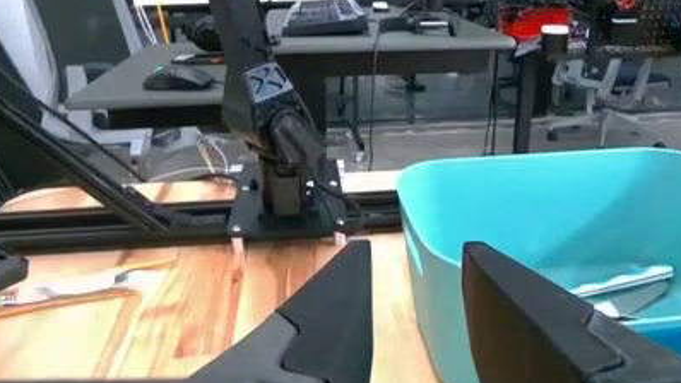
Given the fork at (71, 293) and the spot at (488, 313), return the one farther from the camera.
The fork at (71, 293)
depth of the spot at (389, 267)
54.6 cm
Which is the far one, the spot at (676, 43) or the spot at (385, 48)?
The spot at (676, 43)
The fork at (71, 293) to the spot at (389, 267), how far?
29.5 cm
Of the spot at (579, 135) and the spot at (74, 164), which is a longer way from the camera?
The spot at (579, 135)
